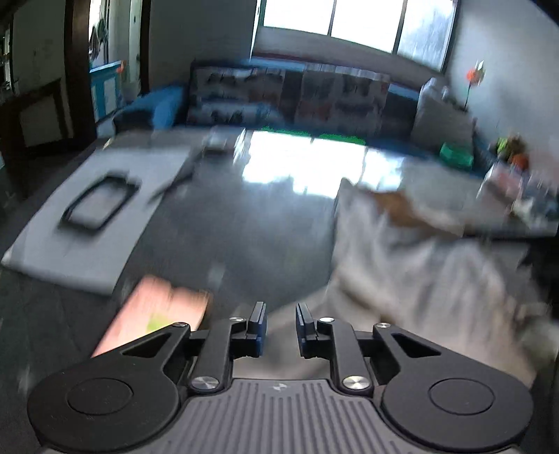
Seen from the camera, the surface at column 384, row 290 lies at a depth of 24.7 cm.
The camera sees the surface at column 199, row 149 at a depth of 40.7 cm.
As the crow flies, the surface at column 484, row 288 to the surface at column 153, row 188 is 46.4 cm.
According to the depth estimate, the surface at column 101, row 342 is 15.7 cm from the camera.
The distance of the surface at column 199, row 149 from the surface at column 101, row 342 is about 34.6 cm.
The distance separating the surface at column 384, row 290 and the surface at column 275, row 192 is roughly 18.8 cm.
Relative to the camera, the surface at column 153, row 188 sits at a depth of 31.5 cm.
